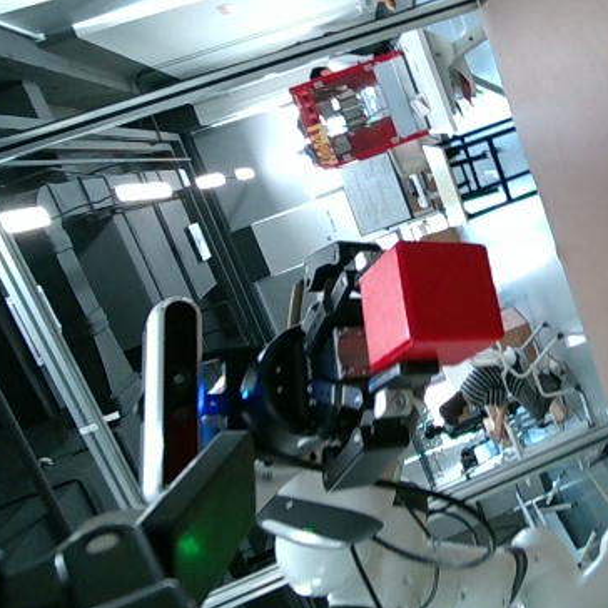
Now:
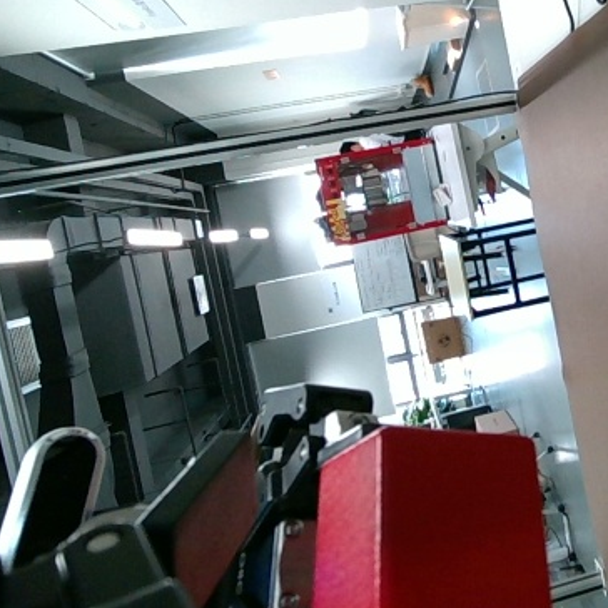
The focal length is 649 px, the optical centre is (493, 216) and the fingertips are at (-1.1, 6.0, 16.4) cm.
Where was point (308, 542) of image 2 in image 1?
[357, 339]
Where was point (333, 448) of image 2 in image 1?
[363, 271]
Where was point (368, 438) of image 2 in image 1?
[386, 253]
